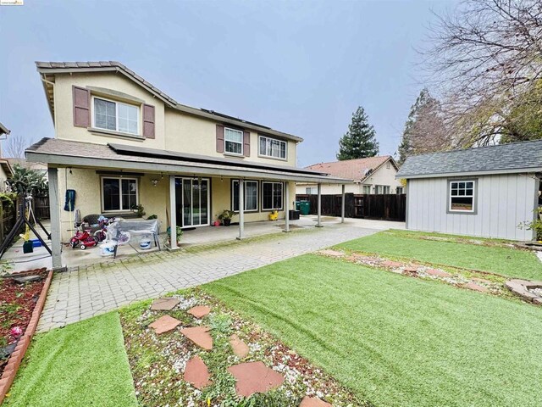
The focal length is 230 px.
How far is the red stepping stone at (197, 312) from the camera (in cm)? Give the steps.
Opposite edges: (191, 314), (209, 307)
True span: about 28.7 cm
Span in the image = sqrt((209 - 191)^2 + (314 - 307)^2) = 19 px
Depth = focal length * true span / span in the image = 230 * 28.7 / 19 = 347.4 cm
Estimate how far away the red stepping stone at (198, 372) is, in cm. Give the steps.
Opposite edges: (197, 356), (197, 388)
True span: about 30.0 cm
Span in the image = 388 - 356 = 32 px
Depth = focal length * true span / span in the image = 230 * 30.0 / 32 = 215.6 cm
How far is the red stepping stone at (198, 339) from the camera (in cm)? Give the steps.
Opposite edges: (183, 328), (211, 349)
True span: about 41.6 cm
Span in the image = sqrt((211 - 183)^2 + (349 - 328)^2) = 35 px
Depth = focal length * true span / span in the image = 230 * 41.6 / 35 = 273.4 cm
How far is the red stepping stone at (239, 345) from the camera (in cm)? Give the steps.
Opposite edges: (230, 337), (247, 355)
True span: about 27.3 cm
Span in the image = sqrt((247 - 230)^2 + (355 - 337)^2) = 25 px
Depth = focal length * true span / span in the image = 230 * 27.3 / 25 = 251.2 cm
